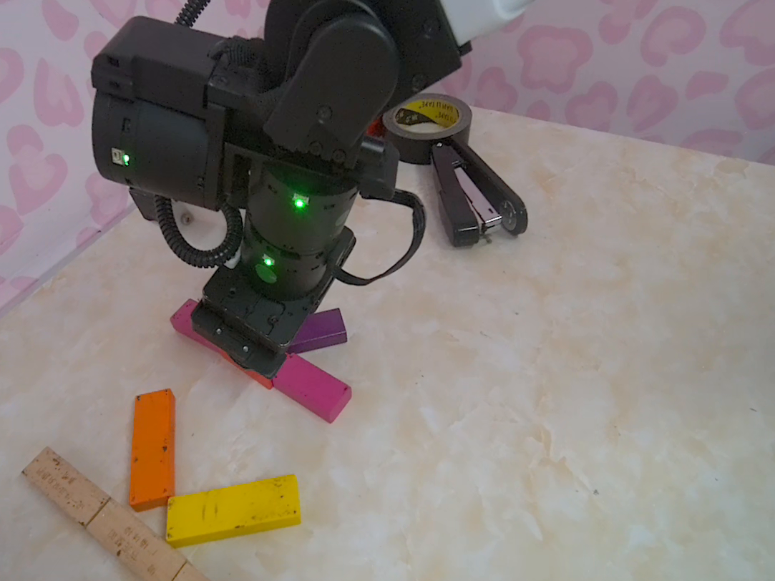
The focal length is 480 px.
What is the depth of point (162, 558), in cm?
31.3
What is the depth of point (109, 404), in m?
0.408
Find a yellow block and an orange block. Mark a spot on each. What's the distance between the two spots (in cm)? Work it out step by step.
Yellow block: pixel (232, 509), depth ≈ 32.8 cm
Orange block: pixel (154, 448), depth ≈ 36.3 cm
Offset in the image plane ≈ 7.3 cm
Depth offset = 36.3 − 32.8 = 3.5 cm
Total distance = √(offset in the image plane² + depth offset²) = √(7.3² + 3.5²) = 8.1 cm
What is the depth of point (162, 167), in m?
0.203
